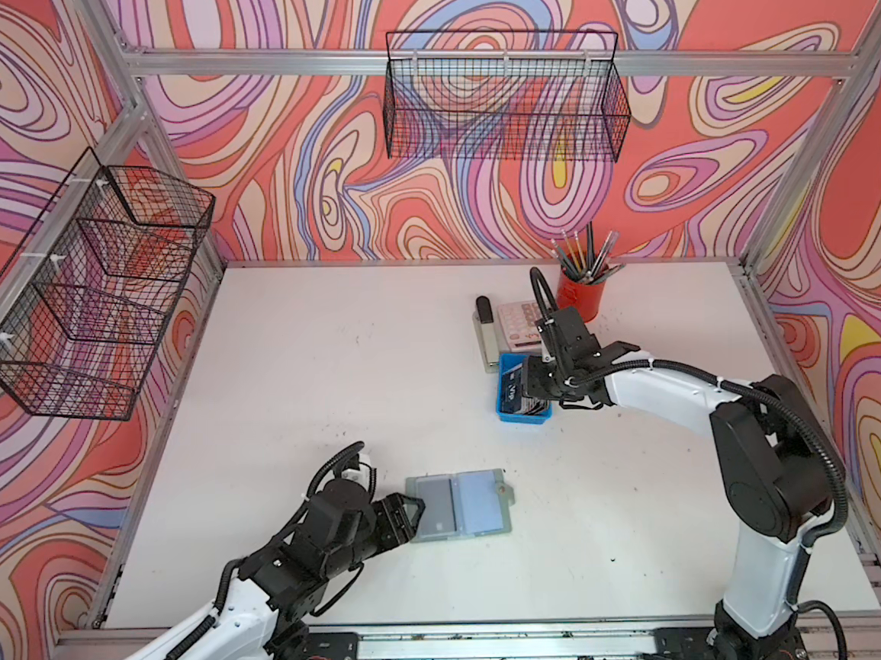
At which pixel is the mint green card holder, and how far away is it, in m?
(464, 504), 0.885 m
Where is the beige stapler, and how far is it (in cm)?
(484, 307), 109.3 cm
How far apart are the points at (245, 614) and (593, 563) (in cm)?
50.2
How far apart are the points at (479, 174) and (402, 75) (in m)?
0.267
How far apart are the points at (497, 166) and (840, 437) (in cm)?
80.5
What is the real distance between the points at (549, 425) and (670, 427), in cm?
21.5
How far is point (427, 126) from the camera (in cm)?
104.7
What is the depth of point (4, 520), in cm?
68.5
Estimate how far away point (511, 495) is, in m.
0.894
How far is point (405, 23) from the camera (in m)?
0.907
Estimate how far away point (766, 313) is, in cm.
122.1
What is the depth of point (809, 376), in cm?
109.7
